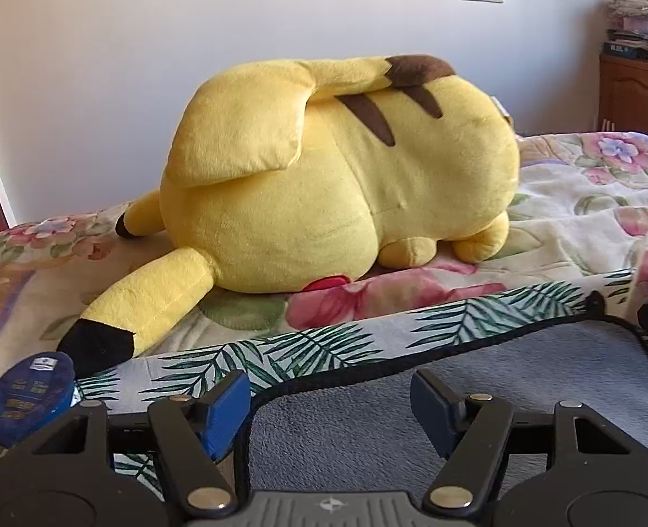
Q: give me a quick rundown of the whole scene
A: A big yellow plush toy with brown stripes is lying on a bed with floral bedding, against a plain pale wall. In front of it there's a leaf-print fabric and a grey cloth with black edging, with a round dark blue item at the left. Black gripper jaws show along the bottom, and part of a wooden cabinet with things stacked on it is at the upper right.
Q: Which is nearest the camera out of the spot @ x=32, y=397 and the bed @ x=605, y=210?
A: Should be the spot @ x=32, y=397.
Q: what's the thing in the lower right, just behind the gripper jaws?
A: It's a grey cloth or mat with a black border.
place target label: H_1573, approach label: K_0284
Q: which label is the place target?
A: The place target is H_1573.
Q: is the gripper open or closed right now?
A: It's open.
